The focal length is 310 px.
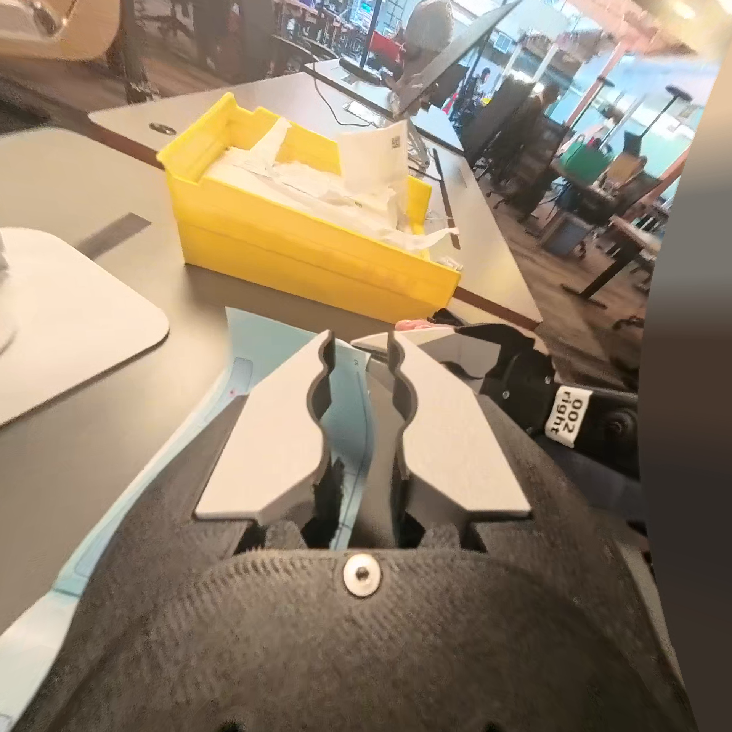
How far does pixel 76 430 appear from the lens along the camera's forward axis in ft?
0.62

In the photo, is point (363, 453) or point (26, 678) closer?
point (26, 678)

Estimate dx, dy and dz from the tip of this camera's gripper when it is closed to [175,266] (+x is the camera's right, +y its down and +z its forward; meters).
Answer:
(-0.193, -0.086, 0.158)

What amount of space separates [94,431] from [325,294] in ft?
0.77

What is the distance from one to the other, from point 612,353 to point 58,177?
3105 mm

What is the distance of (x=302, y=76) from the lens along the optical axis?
1156mm

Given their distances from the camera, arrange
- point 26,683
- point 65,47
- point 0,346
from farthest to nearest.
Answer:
1. point 0,346
2. point 65,47
3. point 26,683

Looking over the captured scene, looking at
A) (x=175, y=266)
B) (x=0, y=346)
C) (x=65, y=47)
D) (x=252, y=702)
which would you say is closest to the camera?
(x=252, y=702)

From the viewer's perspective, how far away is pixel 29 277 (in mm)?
237

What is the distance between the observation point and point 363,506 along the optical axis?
0.750ft

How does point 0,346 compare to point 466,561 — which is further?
point 0,346

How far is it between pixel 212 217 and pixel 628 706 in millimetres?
337

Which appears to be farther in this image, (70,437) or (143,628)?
(70,437)

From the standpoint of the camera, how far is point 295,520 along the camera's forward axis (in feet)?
0.22

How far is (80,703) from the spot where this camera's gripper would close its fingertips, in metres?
0.13

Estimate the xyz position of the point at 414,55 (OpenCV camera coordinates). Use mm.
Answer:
(243, -1541, 1524)

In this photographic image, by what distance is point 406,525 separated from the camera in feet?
0.76

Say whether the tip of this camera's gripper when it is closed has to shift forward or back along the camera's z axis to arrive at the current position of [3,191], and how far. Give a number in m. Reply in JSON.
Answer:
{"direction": "forward", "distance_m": 0.134}

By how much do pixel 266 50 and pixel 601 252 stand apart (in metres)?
5.28

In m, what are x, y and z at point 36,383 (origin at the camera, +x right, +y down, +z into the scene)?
(-0.207, 0.011, 0.193)

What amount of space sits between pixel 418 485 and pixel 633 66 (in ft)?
24.42

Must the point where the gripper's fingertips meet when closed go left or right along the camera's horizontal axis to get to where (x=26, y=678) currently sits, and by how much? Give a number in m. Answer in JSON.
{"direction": "left", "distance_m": 0.130}

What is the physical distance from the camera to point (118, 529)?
60mm

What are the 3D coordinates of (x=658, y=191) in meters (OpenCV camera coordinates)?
(3.871, -2.308, 4.063)

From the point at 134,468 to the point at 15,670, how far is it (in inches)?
3.47

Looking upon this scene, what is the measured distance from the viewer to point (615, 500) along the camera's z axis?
0.25 m

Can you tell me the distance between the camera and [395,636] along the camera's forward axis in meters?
0.04
